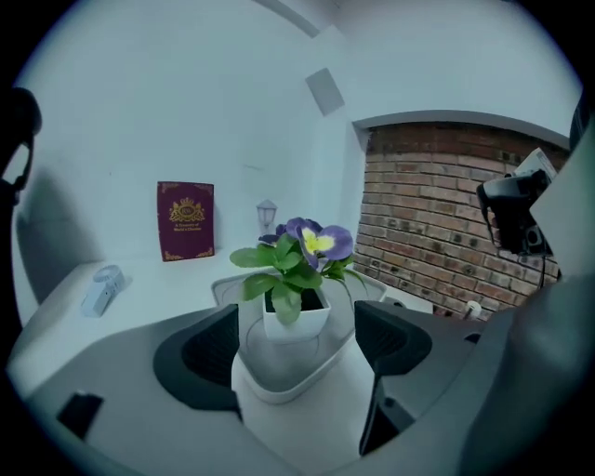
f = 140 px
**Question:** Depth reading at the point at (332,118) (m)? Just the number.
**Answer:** 0.588

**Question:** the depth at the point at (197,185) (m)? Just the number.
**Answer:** 0.326

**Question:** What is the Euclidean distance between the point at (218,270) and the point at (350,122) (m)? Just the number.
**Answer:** 0.846

